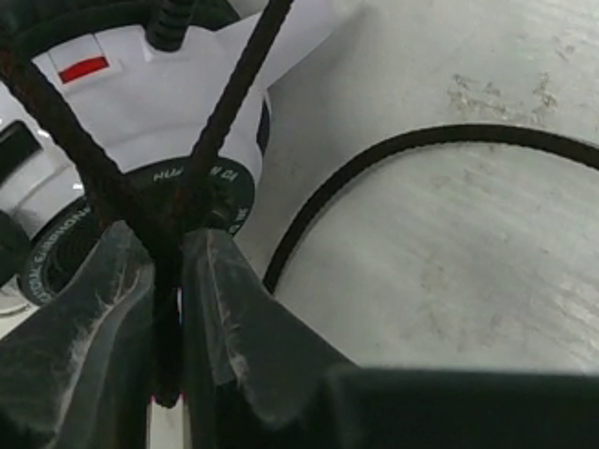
Query: Estimate the distance between the camera and the point at (246, 147). Measure in centimetres.
Result: Estimated at 20.0 cm.
Query: How far back from the lens is the point at (229, 55)? Measure in centimetres.
Result: About 19.1 cm from the camera.
Query: how much further back is the point at (336, 138) compared to the point at (94, 88)
Measure in centimetres.
Result: My estimate is 5.6 cm.
Query: Estimate the camera's range to the point at (493, 142). Measure in centimetres.
Result: I'd say 19.8 cm.
Query: camera to the point at (502, 328) distance pls
Measure in centimetres.
Result: Looks like 20.4 cm.
Query: Quick one: depth of the point at (543, 160)? Measure in centimetres.
Result: Close to 19.1 cm.
